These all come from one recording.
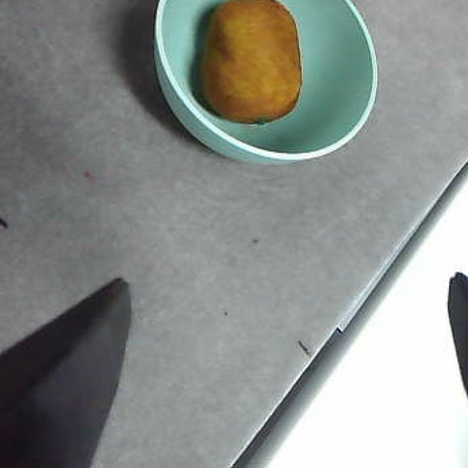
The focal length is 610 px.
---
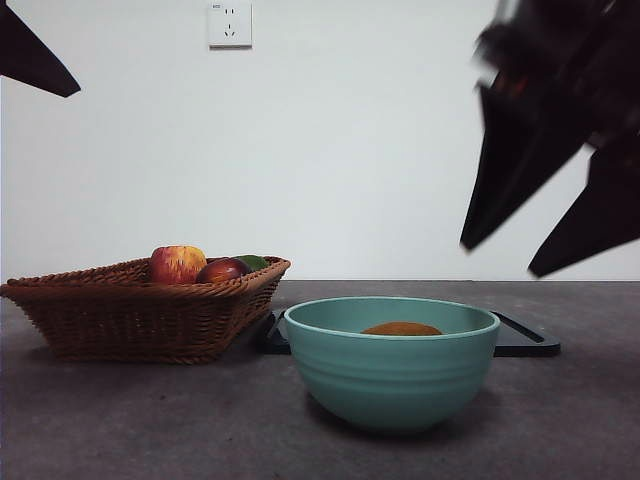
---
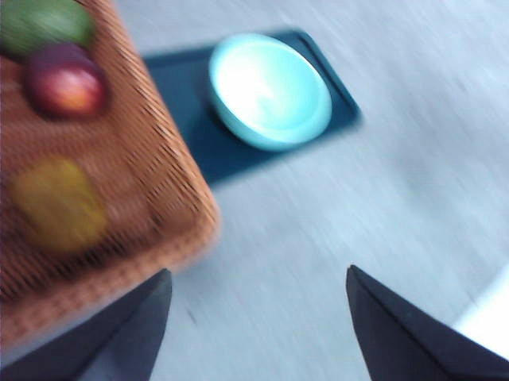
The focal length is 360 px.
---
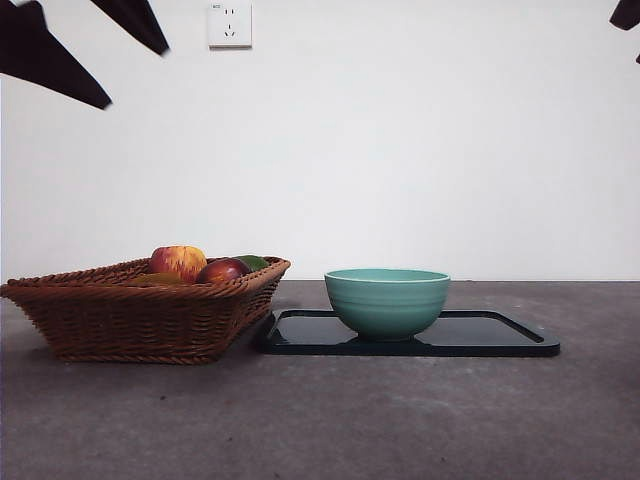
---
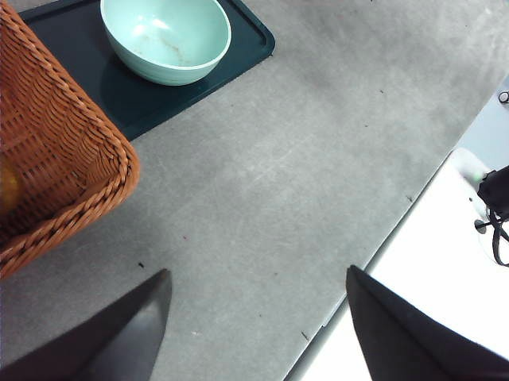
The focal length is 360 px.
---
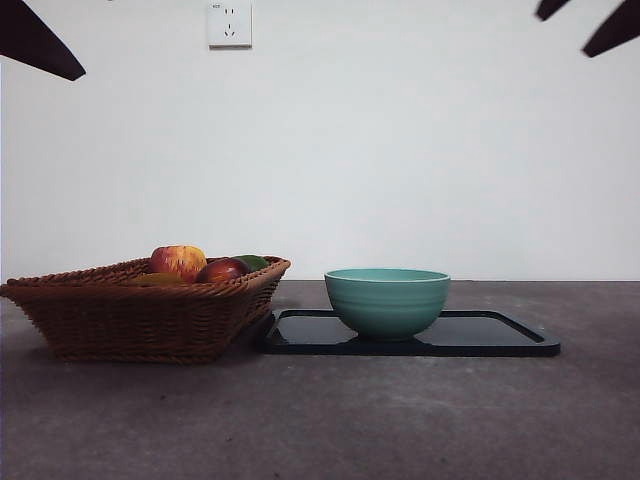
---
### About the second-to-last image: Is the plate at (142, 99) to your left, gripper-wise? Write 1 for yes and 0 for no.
1

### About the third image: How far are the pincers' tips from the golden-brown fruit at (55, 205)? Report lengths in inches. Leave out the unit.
7.3

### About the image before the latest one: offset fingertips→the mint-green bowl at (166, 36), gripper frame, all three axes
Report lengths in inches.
left: 4.1; up: 3.6; forward: 13.0

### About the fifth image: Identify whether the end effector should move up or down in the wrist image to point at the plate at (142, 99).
up

